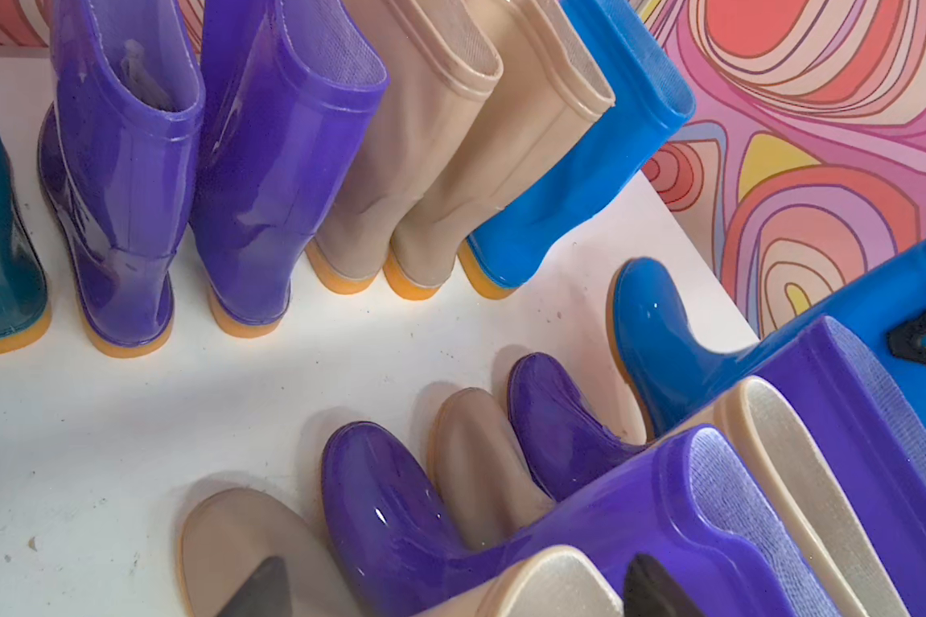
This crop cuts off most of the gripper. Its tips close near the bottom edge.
The purple boot near (295, 74): how far above or below the gripper axis, as the wrist camera sees it? In centimetres, please. Roughly is fine. Answer in a sentence. -> Measured in the wrist cam image, the purple boot near (295, 74)'s vertical distance from the end effector's aim line is 6cm up.
The purple boot near (295, 74) sideways from the fingers: how far? In centimetres, please. Roughly is fine. Answer in a sentence. -> The off-center distance of the purple boot near (295, 74) from the gripper centerline is 7cm left.
What's the distance from the claw tips to the beige boot near (553, 94)? In centimetres, please. Roughly is fine. Answer in a sentence. -> The distance separating the beige boot near (553, 94) from the fingertips is 32cm.
